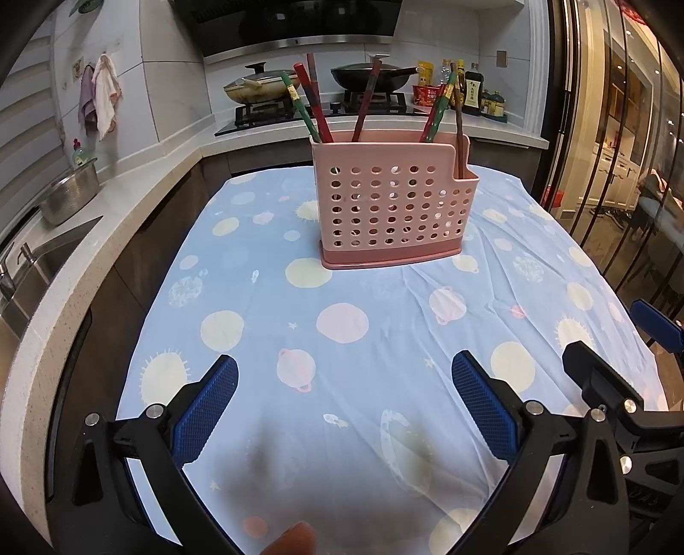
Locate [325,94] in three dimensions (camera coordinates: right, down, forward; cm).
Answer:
(-8.1, -88.3, 105.4)

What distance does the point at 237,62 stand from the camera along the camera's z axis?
86.1cm

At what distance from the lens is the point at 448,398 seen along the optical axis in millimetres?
188

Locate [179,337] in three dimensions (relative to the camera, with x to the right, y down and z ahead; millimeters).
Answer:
(-173, 64, 235)

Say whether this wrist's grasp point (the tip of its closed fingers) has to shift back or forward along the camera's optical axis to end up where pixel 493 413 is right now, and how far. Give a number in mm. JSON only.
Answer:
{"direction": "back", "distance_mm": 60}

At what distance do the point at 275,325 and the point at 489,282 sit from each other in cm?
24.4

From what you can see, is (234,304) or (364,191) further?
(234,304)

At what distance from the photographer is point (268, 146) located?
0.702 meters

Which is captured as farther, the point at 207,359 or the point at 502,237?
the point at 502,237

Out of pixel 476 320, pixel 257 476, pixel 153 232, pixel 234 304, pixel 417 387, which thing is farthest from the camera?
pixel 153 232

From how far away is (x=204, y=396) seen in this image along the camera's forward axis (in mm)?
78

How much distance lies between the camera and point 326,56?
91.8cm

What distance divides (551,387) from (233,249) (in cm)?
41.0

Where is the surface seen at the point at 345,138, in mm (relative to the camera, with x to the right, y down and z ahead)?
(3, -149, 254)

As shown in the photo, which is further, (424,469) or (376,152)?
(376,152)

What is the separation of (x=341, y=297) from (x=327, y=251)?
0.187ft

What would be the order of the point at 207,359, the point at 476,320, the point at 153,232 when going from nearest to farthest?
the point at 207,359, the point at 476,320, the point at 153,232

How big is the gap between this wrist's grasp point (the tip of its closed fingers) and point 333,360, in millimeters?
97

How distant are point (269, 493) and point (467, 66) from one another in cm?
150.5

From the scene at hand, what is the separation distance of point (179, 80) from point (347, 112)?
26.93 inches

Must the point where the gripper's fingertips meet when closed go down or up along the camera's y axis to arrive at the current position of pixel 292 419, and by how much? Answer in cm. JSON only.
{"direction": "down", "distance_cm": 7.7}

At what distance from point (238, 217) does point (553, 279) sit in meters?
0.484

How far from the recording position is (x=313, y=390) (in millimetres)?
200

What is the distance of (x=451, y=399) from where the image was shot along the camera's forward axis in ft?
0.612

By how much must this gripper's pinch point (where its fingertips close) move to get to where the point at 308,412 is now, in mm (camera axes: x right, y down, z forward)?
(-27, 71, 56)

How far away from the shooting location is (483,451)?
15.0 cm

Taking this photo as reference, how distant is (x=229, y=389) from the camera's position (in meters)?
0.100
